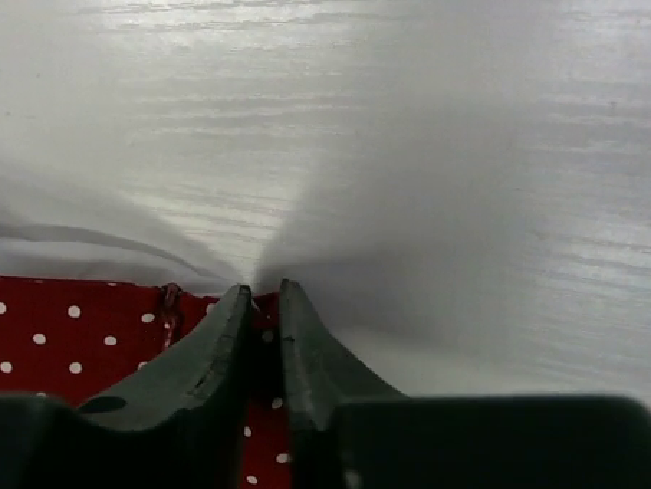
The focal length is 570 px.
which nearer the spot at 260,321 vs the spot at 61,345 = the spot at 260,321
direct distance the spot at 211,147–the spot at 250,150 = 0.4 inches
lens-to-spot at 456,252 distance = 5.4 inches
